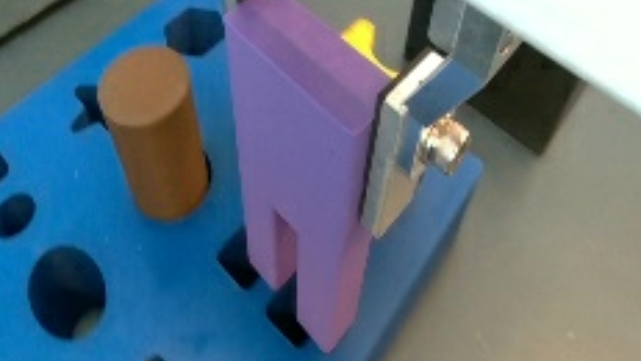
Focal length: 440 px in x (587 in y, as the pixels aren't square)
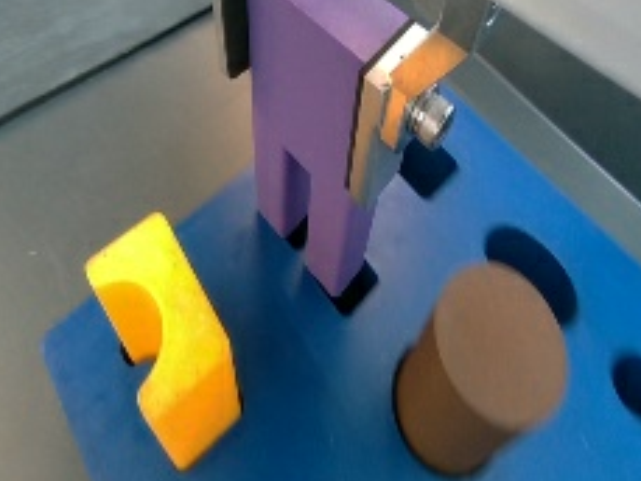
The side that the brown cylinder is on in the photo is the right.
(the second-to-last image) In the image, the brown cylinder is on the left.
